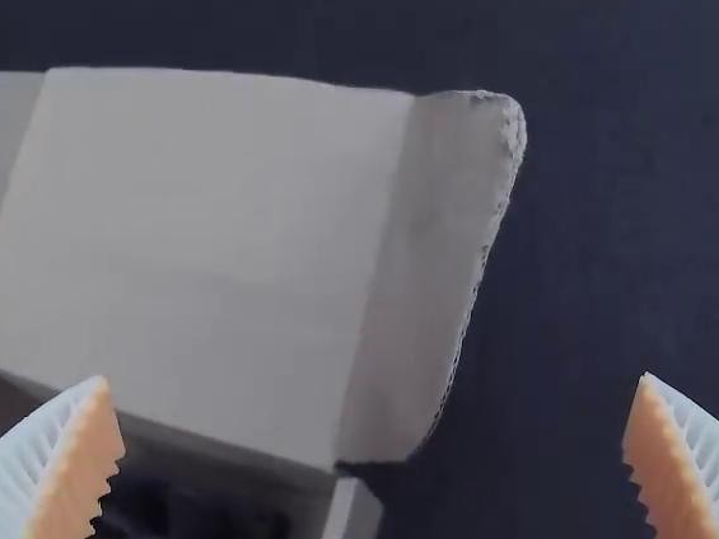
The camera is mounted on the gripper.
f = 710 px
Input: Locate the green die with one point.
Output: I can't spot any green die.
Input: Of the spot at pixel (700, 487) and the lid at (201, 247), which lies nearer to the camera?
Output: the spot at pixel (700, 487)
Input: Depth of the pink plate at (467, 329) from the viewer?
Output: I can't answer that: there isn't a pink plate in the photo.
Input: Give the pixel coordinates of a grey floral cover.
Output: I'd need a view that shows the grey floral cover, and this one doesn't.
